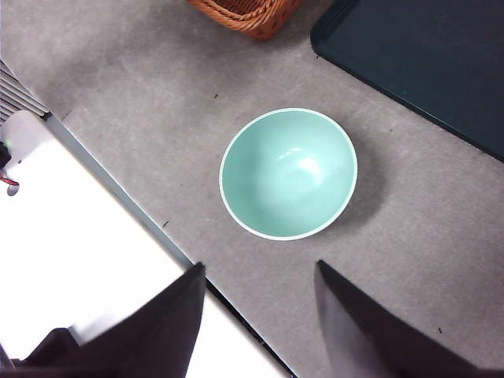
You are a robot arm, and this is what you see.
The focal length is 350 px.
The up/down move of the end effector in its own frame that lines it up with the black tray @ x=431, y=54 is 6.7 cm up.
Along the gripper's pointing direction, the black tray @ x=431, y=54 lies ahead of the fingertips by 27.3 cm.
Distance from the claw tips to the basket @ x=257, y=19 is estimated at 30.5 cm.
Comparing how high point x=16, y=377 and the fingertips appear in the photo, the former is lower.
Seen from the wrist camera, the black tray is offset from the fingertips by 17.1 cm to the right.
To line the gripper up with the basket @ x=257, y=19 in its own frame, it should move 0.1 cm to the left and 10.0 cm up.
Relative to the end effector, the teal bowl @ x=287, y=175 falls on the right.
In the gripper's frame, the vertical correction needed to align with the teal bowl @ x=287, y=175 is 4.5 cm down.
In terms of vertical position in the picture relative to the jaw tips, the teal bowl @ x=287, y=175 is further up.
